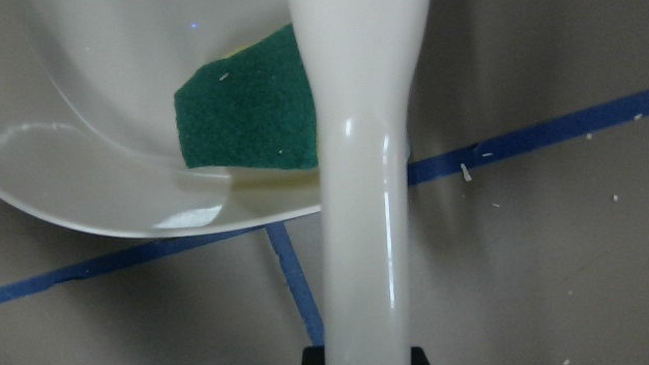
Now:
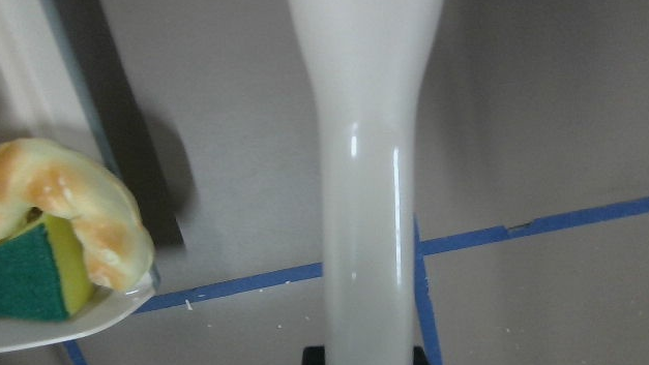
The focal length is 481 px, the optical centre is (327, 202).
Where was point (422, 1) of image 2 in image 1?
moved
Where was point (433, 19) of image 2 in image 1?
moved
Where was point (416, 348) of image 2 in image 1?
on the gripper
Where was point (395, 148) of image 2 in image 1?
moved
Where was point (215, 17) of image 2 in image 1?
out of view
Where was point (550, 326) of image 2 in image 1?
out of view
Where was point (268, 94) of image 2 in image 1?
out of view
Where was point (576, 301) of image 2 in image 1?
out of view
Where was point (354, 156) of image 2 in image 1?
moved
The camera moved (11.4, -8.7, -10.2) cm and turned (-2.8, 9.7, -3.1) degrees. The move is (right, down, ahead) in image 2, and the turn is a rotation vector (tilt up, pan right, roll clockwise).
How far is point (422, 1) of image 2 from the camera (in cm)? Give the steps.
Match in image 1: it moved, so can't triangulate
Estimated depth ≈ 11.3 cm
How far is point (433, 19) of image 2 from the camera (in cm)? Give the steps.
Match in image 1: it moved, so can't triangulate
Estimated depth ≈ 11.8 cm
